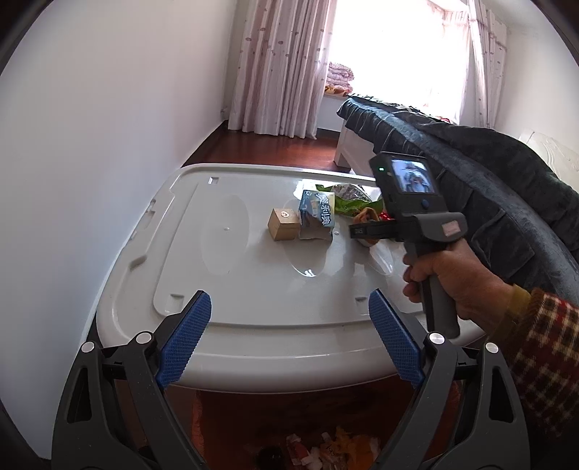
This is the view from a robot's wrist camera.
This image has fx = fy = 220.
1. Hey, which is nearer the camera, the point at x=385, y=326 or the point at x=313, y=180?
point at x=385, y=326
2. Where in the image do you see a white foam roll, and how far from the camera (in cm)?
No white foam roll in view
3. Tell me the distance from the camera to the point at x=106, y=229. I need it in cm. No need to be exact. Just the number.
47
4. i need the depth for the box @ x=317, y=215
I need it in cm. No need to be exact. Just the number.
32
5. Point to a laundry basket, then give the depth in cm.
Not in view
